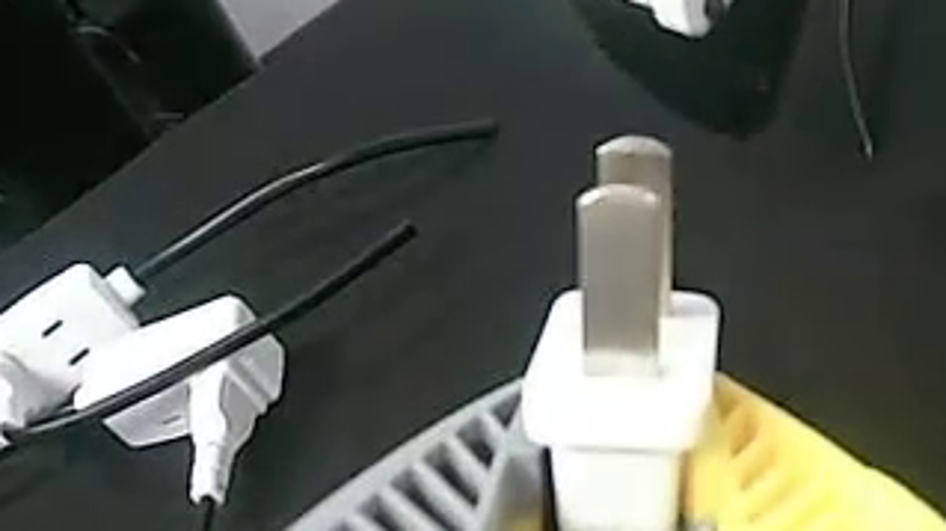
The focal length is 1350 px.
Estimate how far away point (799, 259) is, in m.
0.365
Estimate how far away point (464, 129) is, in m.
0.437
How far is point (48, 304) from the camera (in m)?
0.399
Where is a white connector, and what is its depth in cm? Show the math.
Position in the image: (618, 381)
Edge pixels: (527, 431), (684, 459)
Size in the image = sqrt((684 - 527)**2 + (459 - 431)**2) = 159 px
True size ~ 1.3 cm
Depth = focal length * true size / size in the image = 1350 * 1.3 / 159 = 11.0 cm
